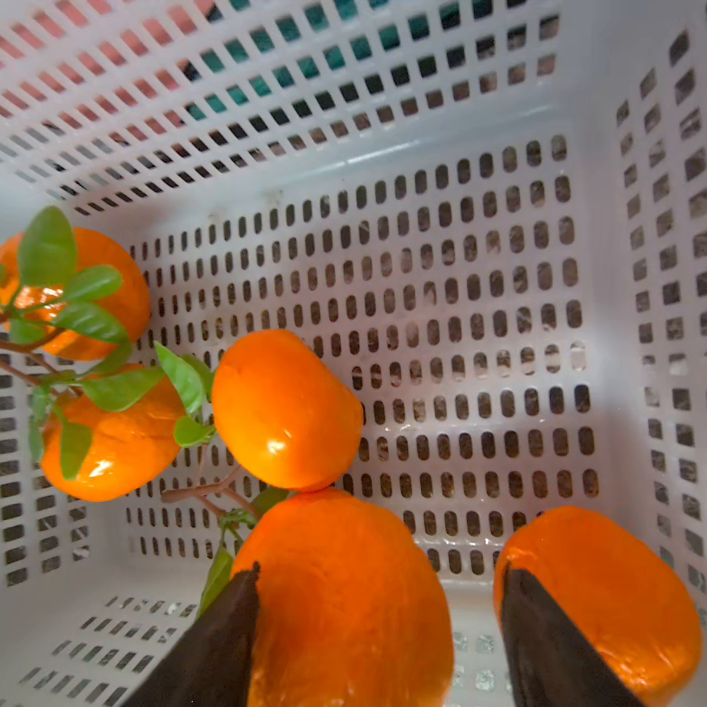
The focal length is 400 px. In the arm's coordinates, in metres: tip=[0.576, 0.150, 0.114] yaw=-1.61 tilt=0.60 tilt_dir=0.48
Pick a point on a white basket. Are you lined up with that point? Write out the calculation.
White basket: pixel (429, 183)
Where the gripper would land if it went straight down: (383, 584)
Gap right in the picture ≈ -0.004 m
Gap up in the picture ≈ 0.129 m
Picture right, in the arm's axes = (cos(yaw), sin(yaw)) = (cos(-1.61), sin(-1.61)) = (-0.039, -0.999)
Picture up, in the arm's axes = (-sin(yaw), cos(yaw)) = (0.999, -0.039)
Move = gap right · picture right + gap up · picture up = -0.004 · (-0.039, -0.999) + 0.129 · (0.999, -0.039) = (0.129, -0.001) m
Goal = tip + move = (0.576, 0.150) + (0.129, -0.001) = (0.705, 0.149) m
Distance to move = √(0.129² + (-0.001)²) = 0.129 m
Lined up (within 0.02 m)? 0.129 ≥ 0.02, so no
